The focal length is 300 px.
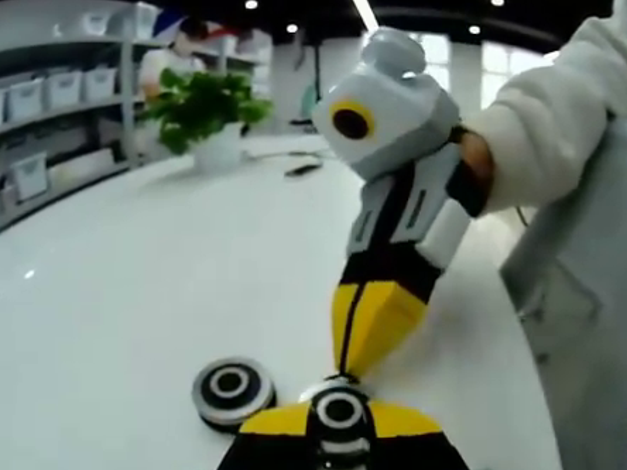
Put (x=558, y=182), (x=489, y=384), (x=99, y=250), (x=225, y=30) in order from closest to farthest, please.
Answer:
(x=489, y=384) → (x=558, y=182) → (x=99, y=250) → (x=225, y=30)

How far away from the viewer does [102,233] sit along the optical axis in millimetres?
404

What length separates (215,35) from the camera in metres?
3.01

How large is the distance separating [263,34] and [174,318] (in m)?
4.92

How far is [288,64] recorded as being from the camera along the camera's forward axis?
424.9 centimetres

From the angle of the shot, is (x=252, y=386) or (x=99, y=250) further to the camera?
(x=99, y=250)

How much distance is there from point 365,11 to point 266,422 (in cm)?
472.3

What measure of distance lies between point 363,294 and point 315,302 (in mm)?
86

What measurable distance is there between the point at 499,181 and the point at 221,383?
219 millimetres

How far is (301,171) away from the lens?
0.65 metres

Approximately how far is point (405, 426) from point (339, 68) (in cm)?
518.9

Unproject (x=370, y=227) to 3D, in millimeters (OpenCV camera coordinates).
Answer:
(32, -4, 170)

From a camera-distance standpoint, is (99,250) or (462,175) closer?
(462,175)

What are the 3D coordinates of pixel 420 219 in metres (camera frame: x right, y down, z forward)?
(0.051, -0.008, 0.139)

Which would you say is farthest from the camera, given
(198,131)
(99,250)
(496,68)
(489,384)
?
(496,68)

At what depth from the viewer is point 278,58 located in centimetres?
423.8

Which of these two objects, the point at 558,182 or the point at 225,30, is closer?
the point at 558,182

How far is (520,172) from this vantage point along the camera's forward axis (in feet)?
0.59

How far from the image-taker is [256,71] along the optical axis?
393.0 cm

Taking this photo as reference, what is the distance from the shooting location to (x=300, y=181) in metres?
0.59

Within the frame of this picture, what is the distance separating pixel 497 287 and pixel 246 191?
0.44m

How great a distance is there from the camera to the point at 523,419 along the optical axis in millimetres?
109

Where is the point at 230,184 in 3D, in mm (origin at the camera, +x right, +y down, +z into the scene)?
(-171, -107, 605)
